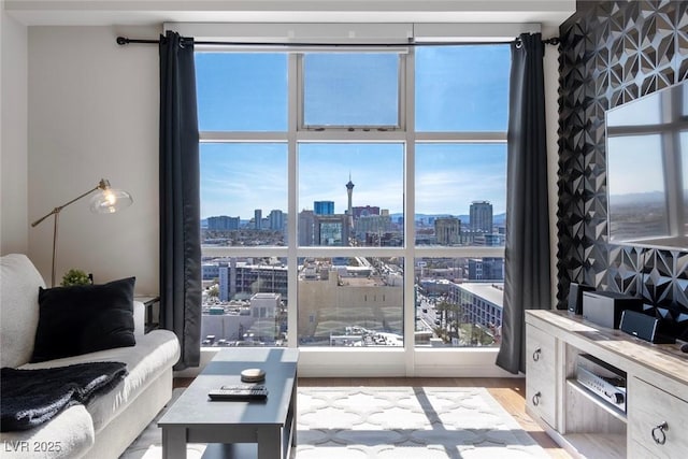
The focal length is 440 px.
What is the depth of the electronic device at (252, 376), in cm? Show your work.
Edges: (240, 375), (265, 375)
Actual size: about 11.2 cm
Apparent size = 265 - 240 = 25 px
Distance = focal length * actual size / apparent size = 440 * 11.2 / 25 = 197.1 cm
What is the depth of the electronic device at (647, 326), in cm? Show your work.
Edges: (620, 320), (675, 340)
Actual size: about 27.6 cm
Apparent size = sqrt((675 - 620)^2 + (340 - 320)^2) = 59 px
Distance = focal length * actual size / apparent size = 440 * 27.6 / 59 = 205.8 cm
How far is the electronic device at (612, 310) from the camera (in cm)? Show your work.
Edges: (582, 300), (641, 310)
Actual size: about 32.2 cm
Apparent size = sqrt((641 - 582)^2 + (310 - 300)^2) = 60 px
Distance = focal length * actual size / apparent size = 440 * 32.2 / 60 = 236.1 cm
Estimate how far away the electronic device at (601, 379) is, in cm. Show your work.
Edges: (579, 354), (624, 412)
Actual size: about 35.8 cm
Apparent size = sqrt((624 - 579)^2 + (412 - 354)^2) = 73 px
Distance = focal length * actual size / apparent size = 440 * 35.8 / 73 = 215.8 cm
